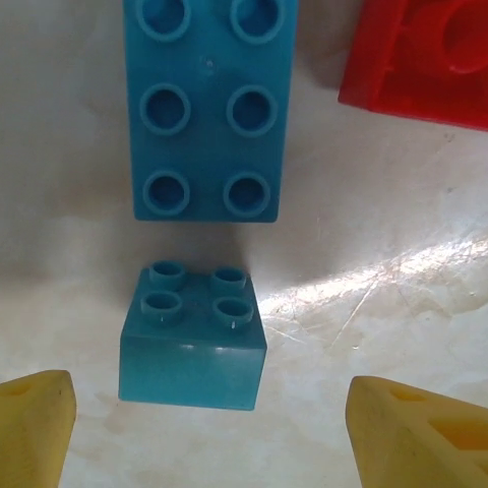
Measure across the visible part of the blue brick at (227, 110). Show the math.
Physical size ≈ 3.1 cm
Opposite edges: (129, 110), (287, 110)
Size in pixels = 287 - 129 = 158 px
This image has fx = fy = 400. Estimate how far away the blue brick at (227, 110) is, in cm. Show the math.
Distance from the camera = focal length · physical size / size in pixels = 400 · 3.1 / 158 = 7.8 cm
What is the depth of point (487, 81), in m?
0.074
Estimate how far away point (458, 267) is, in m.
0.115
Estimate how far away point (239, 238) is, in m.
0.110
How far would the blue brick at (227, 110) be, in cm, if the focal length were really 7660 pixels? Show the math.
Distance from the camera = focal length · physical size / size in pixels = 7660 · 3.1 / 158 = 150.3 cm
